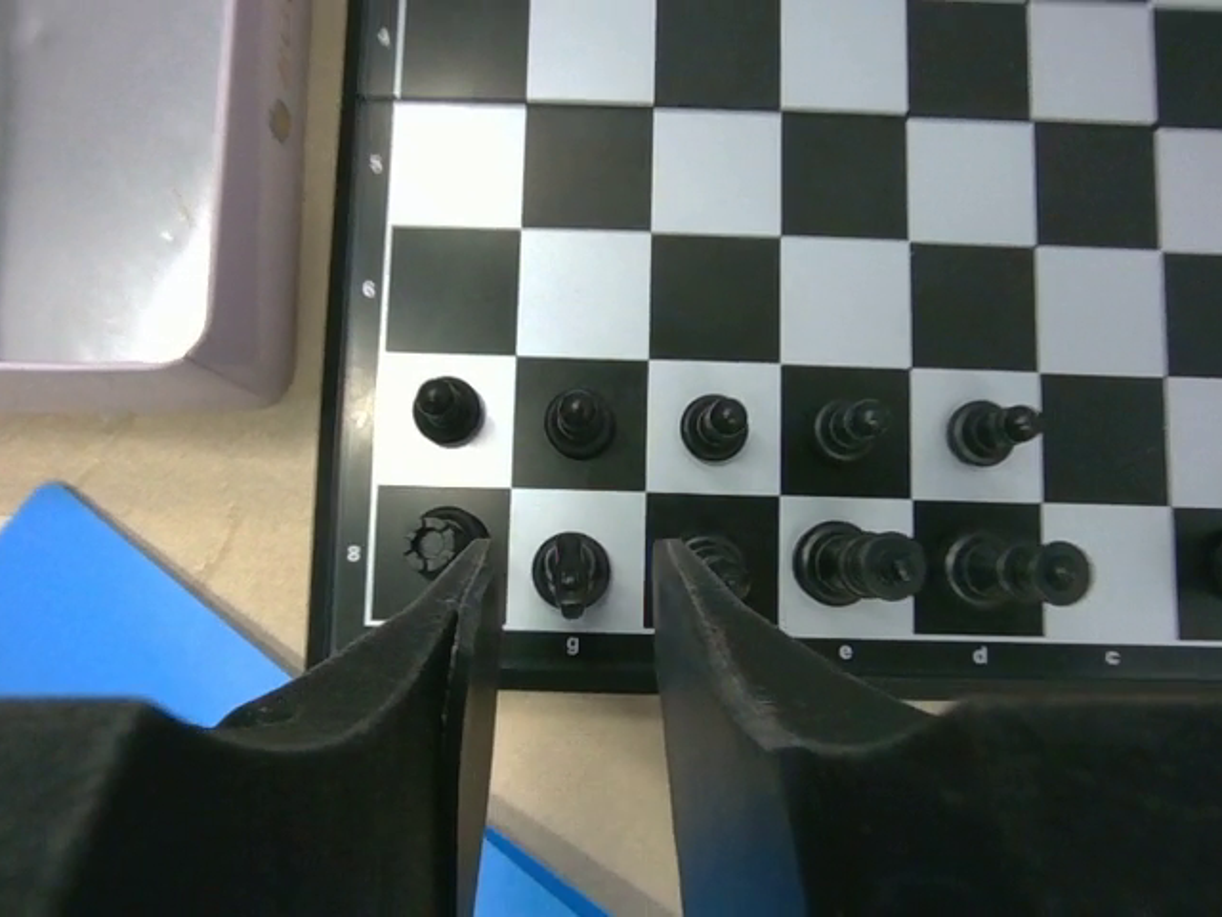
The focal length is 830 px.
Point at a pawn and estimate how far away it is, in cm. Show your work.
Location: (990, 428)
Edge pixels: (948, 433), (1039, 433)
Size in the image = 1039 - 948 = 91 px
Physical size ≈ 2.1 cm
Distance = focal length · physical size / size in the image = 830 · 2.1 / 91 = 19.2 cm
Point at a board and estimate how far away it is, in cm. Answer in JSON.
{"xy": [923, 205], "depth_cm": 20.2}
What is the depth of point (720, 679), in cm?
8.5
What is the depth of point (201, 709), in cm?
19.9
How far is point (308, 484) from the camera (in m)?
0.211
